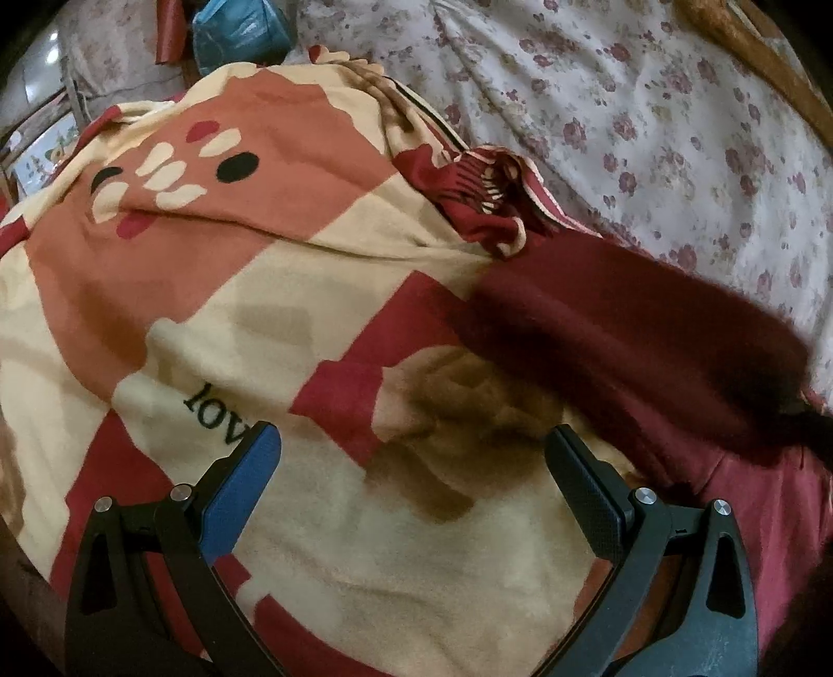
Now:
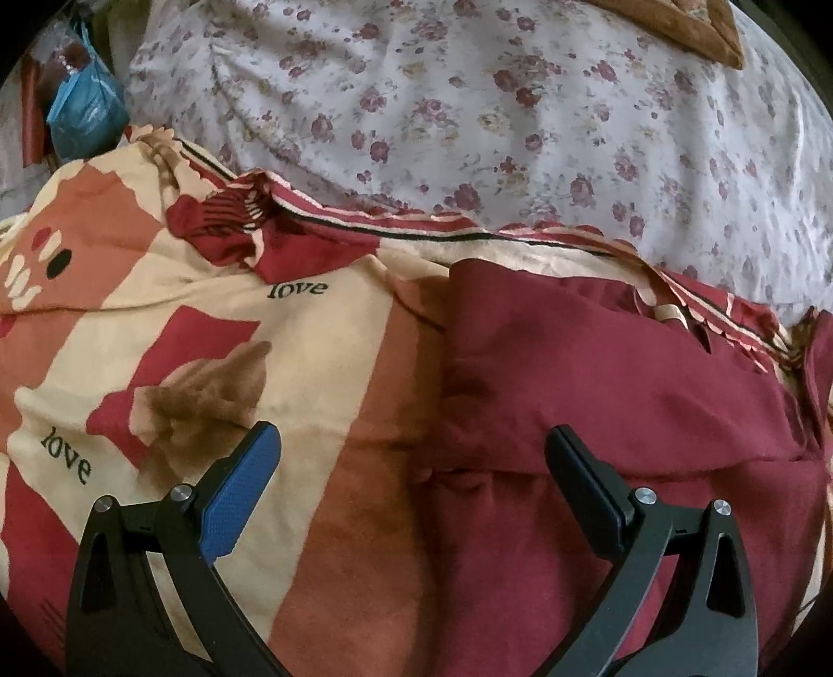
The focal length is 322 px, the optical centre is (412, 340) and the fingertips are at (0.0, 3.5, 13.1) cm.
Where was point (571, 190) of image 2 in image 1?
[758, 280]
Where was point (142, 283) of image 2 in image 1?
[362, 227]
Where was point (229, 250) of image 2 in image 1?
[482, 227]
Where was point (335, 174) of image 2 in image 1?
[582, 187]
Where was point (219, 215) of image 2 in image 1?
[468, 183]
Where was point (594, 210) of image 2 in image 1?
[767, 304]
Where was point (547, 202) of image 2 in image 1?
[741, 285]
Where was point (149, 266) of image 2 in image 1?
[372, 209]
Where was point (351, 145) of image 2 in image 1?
[603, 164]
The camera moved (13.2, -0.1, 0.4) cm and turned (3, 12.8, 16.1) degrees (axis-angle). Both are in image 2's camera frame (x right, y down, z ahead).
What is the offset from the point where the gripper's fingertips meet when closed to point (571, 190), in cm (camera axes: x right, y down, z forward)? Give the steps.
Match in image 1: (758, 280)
Lens distortion: too large to triangulate
Depth by eye ≈ 24.7 cm
Right of the camera ≈ 14.7 cm
Down from the camera ≈ -13.9 cm
From the fingertips = (right, down, depth) - fingertips = (14.7, -13.9, 24.7) - (0.0, 3.5, 13.1) = (14.7, -17.4, 11.6) cm
Between the fingers? no
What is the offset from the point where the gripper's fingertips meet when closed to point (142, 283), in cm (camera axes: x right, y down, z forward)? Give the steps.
Match in image 1: (362, 227)
Lens distortion: too large to triangulate
Depth by eye ≈ 20.1 cm
Right of the camera ≈ -23.2 cm
Down from the camera ≈ -4.9 cm
From the fingertips = (right, down, depth) - fingertips = (-23.2, -4.9, 20.1) - (0.0, 3.5, 13.1) = (-23.2, -8.4, 7.0) cm
Between the fingers? no
